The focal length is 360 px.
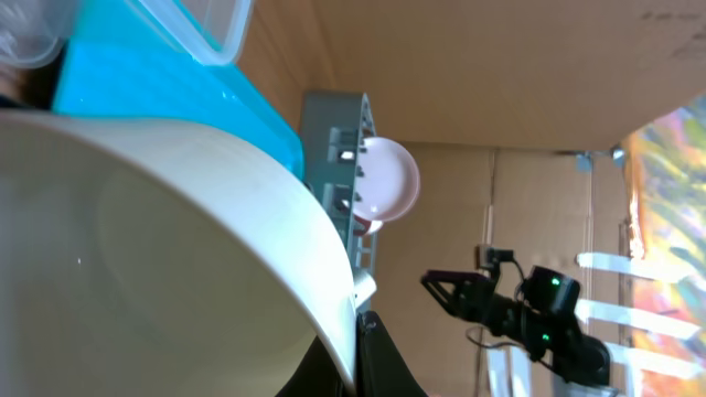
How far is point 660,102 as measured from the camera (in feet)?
2.63

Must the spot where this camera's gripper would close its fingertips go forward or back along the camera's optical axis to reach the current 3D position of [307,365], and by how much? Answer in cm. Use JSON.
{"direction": "back", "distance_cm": 3.2}

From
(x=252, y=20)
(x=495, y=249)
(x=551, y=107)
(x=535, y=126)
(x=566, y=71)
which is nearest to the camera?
(x=252, y=20)

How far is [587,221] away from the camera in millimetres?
1097

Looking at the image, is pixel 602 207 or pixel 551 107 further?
pixel 602 207

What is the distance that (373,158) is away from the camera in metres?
0.80

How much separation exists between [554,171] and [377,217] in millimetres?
689

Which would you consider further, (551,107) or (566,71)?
(551,107)

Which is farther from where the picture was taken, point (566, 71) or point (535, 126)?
point (535, 126)

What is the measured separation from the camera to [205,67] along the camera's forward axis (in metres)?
0.31

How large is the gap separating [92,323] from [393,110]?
93.9cm

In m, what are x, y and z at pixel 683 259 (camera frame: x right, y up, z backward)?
(0.975, -0.178, -1.051)

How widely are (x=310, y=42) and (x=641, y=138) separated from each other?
3.605ft

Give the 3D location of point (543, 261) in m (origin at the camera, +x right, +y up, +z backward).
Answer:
(0.579, -0.191, -1.094)

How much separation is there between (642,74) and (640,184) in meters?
0.53

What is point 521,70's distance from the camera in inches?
29.18

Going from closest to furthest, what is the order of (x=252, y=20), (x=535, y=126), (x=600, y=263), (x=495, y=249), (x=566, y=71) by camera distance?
1. (x=252, y=20)
2. (x=495, y=249)
3. (x=566, y=71)
4. (x=535, y=126)
5. (x=600, y=263)

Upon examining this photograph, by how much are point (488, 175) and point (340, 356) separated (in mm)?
1170

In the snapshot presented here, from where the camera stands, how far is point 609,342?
3.421 ft

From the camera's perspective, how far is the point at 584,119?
0.92 m

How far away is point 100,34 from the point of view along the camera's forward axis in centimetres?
20.6

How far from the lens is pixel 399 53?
735 mm

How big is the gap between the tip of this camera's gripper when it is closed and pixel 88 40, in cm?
21.8

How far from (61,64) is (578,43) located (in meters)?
0.76

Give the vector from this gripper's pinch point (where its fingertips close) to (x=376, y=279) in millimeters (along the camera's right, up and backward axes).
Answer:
(71, -217, -1035)

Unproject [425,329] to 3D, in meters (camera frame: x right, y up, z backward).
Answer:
(0.217, -0.397, -1.096)

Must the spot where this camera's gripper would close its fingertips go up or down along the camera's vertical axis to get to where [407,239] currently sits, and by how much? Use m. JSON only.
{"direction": "down", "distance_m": 0.094}
